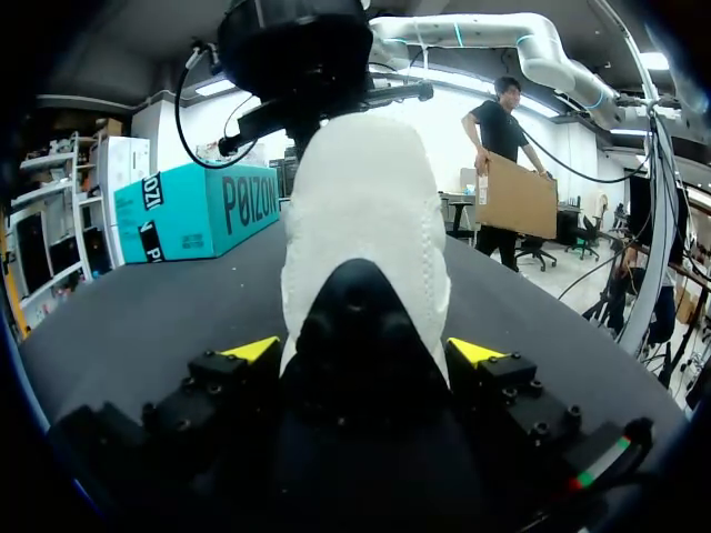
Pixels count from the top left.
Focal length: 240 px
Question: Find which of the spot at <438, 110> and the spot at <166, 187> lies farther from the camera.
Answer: the spot at <438, 110>

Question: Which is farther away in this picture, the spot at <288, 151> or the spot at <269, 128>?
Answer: the spot at <288, 151>

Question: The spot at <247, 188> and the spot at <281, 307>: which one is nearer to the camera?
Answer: the spot at <281, 307>

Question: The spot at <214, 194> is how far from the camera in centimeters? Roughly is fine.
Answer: 31 centimetres

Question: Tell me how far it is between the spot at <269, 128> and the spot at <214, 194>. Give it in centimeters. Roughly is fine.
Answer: 26 centimetres

